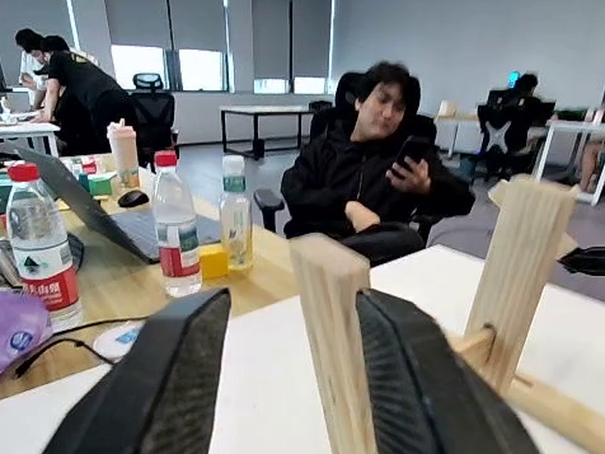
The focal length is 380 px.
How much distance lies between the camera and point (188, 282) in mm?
598

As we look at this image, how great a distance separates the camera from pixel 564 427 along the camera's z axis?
13.99 inches

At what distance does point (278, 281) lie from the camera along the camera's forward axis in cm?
65.0

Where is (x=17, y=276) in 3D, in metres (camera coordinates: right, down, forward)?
(-0.442, 0.077, 0.574)

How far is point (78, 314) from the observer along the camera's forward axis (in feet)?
1.691

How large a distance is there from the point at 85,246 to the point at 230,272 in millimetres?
326

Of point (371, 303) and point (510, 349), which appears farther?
point (510, 349)

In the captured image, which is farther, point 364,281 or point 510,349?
point 510,349

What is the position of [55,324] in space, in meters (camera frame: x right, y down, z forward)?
(-0.329, 0.130, 0.489)

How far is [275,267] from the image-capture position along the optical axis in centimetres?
69.6

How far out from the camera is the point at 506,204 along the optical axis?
0.269 metres

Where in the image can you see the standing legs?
(341,371)

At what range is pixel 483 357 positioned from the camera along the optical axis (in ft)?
0.918

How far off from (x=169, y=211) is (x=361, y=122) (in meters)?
0.816

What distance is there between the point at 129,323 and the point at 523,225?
47.5cm

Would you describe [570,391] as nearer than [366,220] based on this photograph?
Yes

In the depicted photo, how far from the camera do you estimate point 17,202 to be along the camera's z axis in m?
0.471

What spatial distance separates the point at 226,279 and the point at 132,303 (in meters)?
0.156
